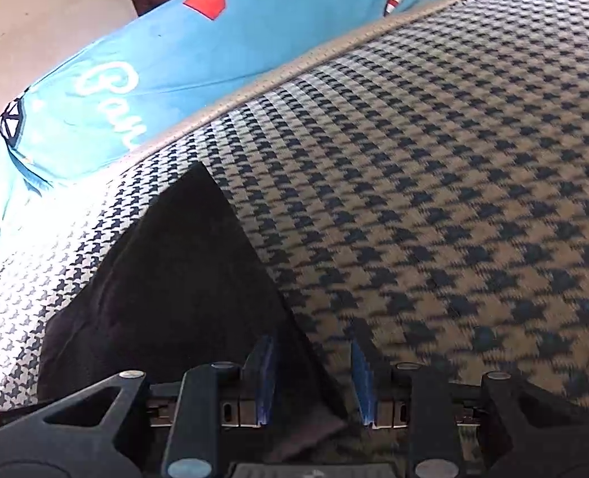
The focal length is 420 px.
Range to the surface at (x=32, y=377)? The camera is 11.6 inches from the surface at (x=32, y=377).
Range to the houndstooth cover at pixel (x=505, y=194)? The camera is 8.8 inches from the houndstooth cover at pixel (x=505, y=194).
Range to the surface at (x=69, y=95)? The camera is 19.3 inches from the surface at (x=69, y=95).
